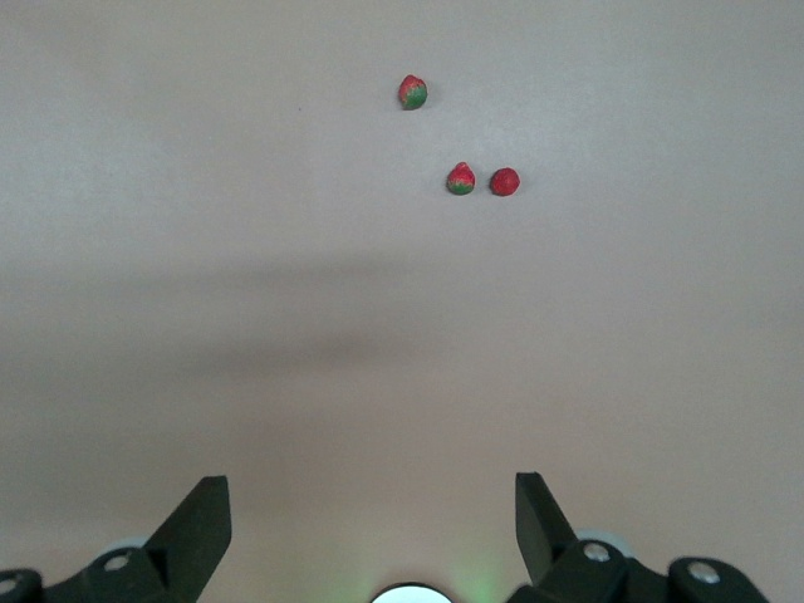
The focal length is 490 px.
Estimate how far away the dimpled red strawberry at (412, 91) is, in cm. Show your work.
Real size ~ 3.5 cm
Endpoints: (412, 76), (412, 108)
Size in the image = 108 - 76 = 32 px
Depth = focal length * real size / size in the image = 490 * 3.5 / 32 = 53.6 cm
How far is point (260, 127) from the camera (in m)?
0.578
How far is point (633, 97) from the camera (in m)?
0.558
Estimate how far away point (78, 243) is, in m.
0.620
